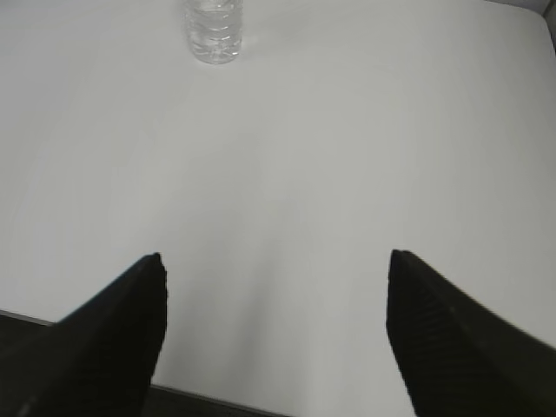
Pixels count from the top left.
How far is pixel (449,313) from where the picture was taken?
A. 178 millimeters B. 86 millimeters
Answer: B
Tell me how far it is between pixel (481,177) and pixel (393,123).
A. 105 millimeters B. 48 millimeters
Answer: A
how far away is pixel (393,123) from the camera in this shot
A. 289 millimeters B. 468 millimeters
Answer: B
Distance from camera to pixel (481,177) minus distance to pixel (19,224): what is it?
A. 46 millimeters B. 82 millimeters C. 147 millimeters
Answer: B
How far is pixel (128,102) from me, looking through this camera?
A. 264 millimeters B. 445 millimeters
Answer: B
